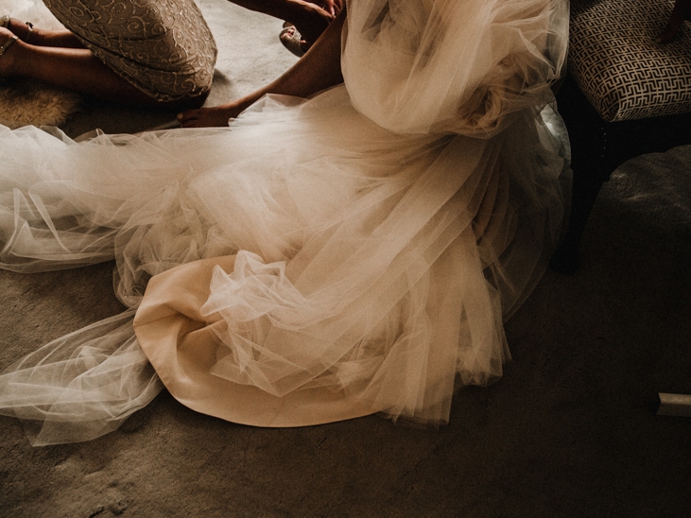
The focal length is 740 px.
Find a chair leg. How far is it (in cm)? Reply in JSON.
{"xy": [577, 218], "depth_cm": 125.6}
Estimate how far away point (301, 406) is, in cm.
114.3
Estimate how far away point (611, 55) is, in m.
1.151
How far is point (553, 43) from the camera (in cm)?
113.4
